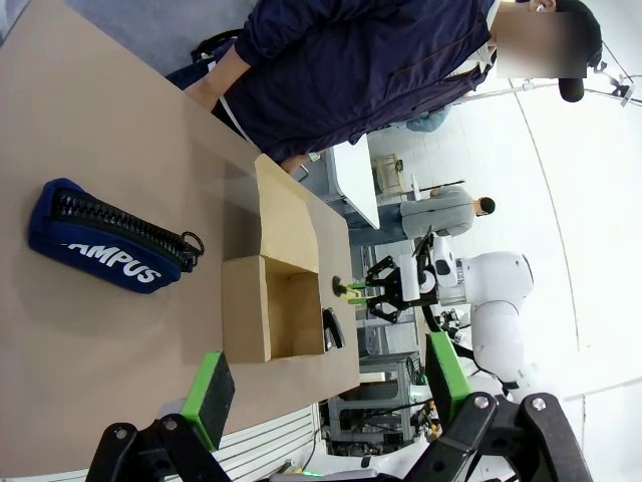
(1) What depth would a depth sensor at the camera report for point 393,437? Give it in cm. Spell it out.
Solution: Two hundred forty-two centimetres.
(2) Which one's further back, point 309,132 or point 592,296?
Solution: Point 592,296.
(3) What's the distance to point 279,311 from the camera position? Give it in cm. Spell it out.
Solution: Eighty centimetres.
(4) Answer this for the image: point 48,307 closer to the camera than point 366,404?
Solution: Yes.
(5) what depth is point 486,275 at
Give it in cm. Spell it out.
Solution: Fifty-nine centimetres.
